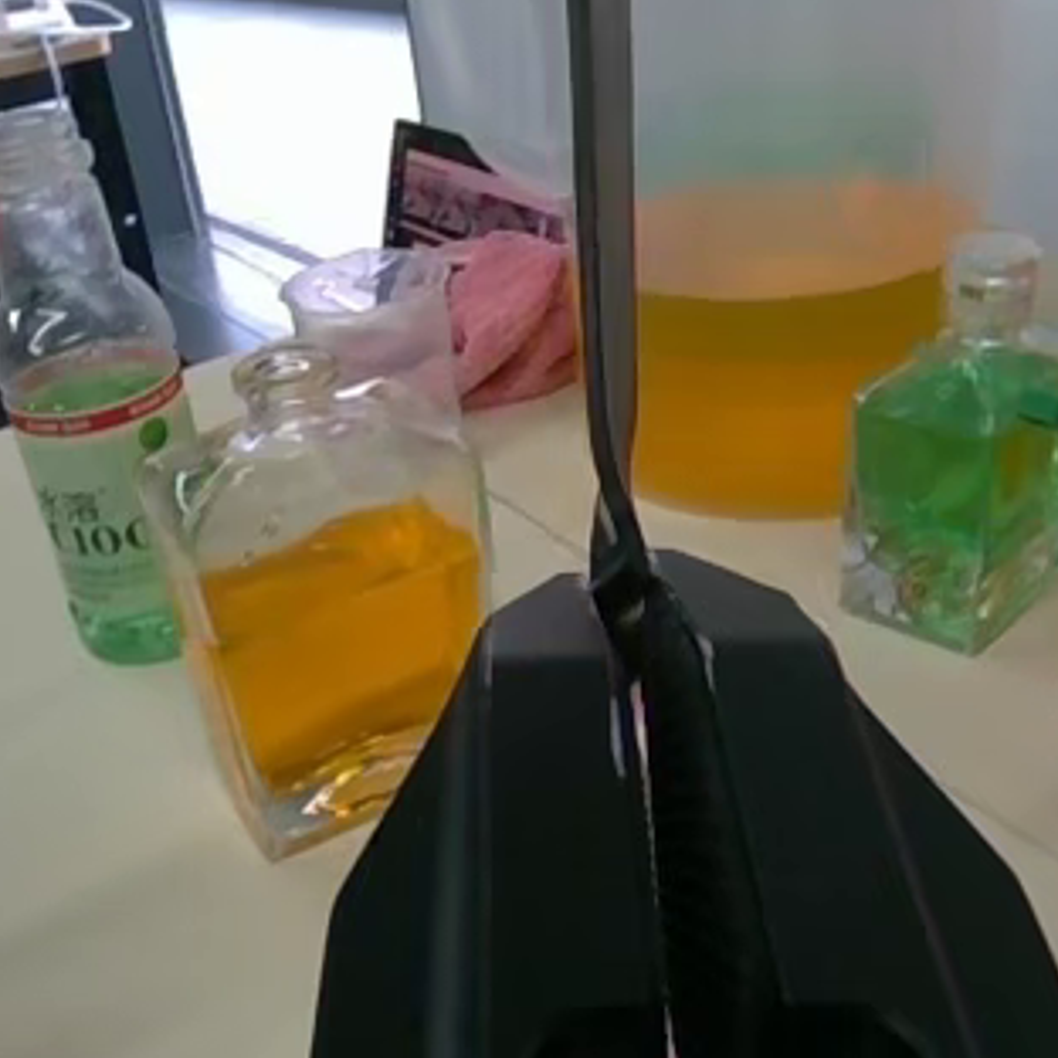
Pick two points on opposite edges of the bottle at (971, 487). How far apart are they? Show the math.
True span ≈ 14.3 cm
Edge pixels: (955, 647), (997, 232)
Apparent span = √((997 - 955)² + (647 - 232)²) = 417 px
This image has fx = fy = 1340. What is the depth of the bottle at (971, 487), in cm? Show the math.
Distance from the camera = focal length × true span / apparent span = 1340 × 14.3 / 417 = 46.0 cm
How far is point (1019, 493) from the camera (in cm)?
43.6
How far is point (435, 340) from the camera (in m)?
0.60
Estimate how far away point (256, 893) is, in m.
0.40
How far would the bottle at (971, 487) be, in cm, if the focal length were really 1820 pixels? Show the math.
Distance from the camera = focal length × true span / apparent span = 1820 × 14.3 / 417 = 62.4 cm
